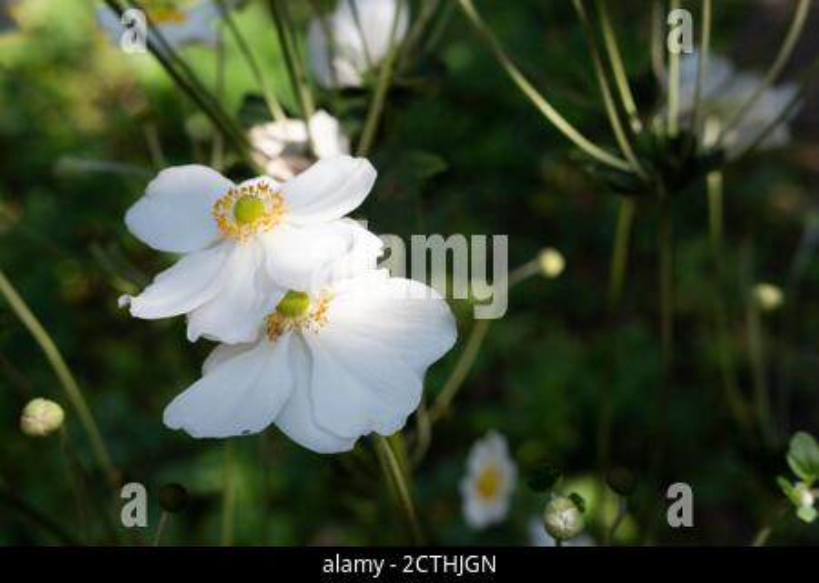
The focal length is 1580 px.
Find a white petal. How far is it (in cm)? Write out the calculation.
Location: (235, 394)
Edges: (173, 429), (288, 363)
Size in pixels = sqrt((288 - 173)**2 + (429 - 363)**2) = 133 px
True size ~ 3.0 cm
Depth = focal length * true size / size in pixels = 1580 * 3.0 / 133 = 35.6 cm
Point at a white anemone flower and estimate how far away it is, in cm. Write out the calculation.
Location: (324, 365)
Edges: (168, 423), (452, 317)
Size in pixels = sqrt((452 - 168)**2 + (423 - 317)**2) = 303 px
True size ~ 7.0 cm
Depth = focal length * true size / size in pixels = 1580 * 7.0 / 303 = 36.5 cm
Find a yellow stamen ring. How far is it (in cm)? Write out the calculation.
Location: (248, 210)
Edges: (217, 221), (283, 197)
Size in pixels = sqrt((283 - 217)**2 + (221 - 197)**2) = 70 px
True size ~ 1.7 cm
Depth = focal length * true size / size in pixels = 1580 * 1.7 / 70 = 38.4 cm
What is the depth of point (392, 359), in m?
0.36
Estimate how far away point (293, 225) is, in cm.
37.8
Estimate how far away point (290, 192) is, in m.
0.38
